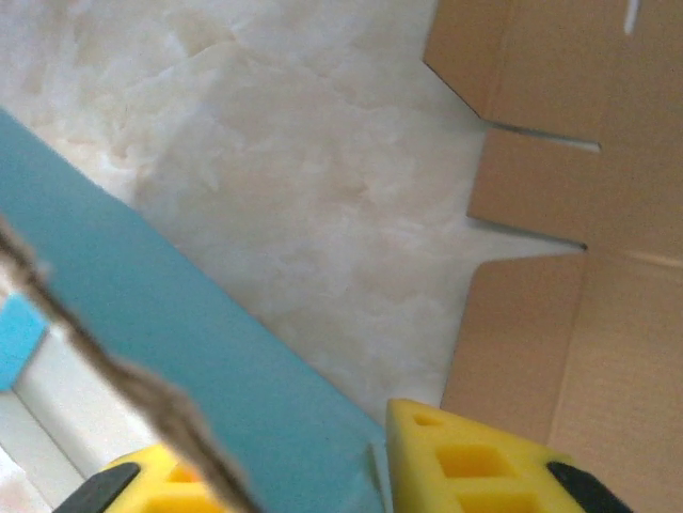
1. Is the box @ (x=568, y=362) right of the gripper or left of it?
right
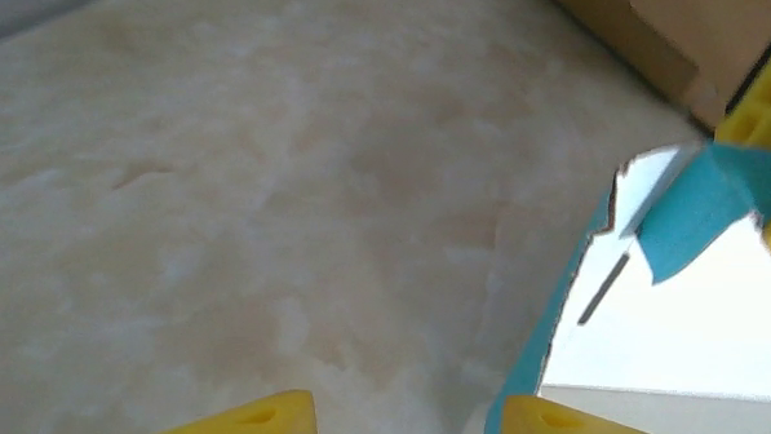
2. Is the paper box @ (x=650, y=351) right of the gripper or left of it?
right
